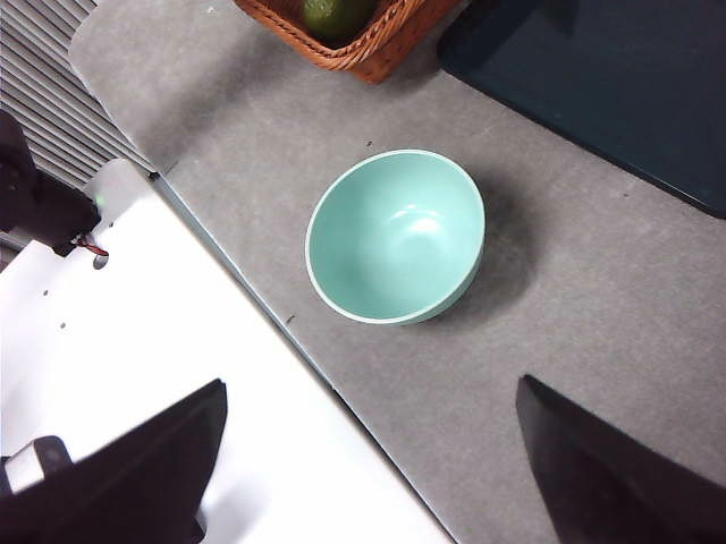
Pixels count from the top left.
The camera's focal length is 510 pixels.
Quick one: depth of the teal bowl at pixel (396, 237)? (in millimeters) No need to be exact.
The camera is 376 mm from the teal bowl at pixel (396, 237).
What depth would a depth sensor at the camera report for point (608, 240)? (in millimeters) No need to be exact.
Roughly 324 mm.
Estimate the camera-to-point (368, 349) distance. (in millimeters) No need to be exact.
Looks like 361 mm.
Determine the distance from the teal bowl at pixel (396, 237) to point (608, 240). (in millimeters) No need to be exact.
Around 141 mm.
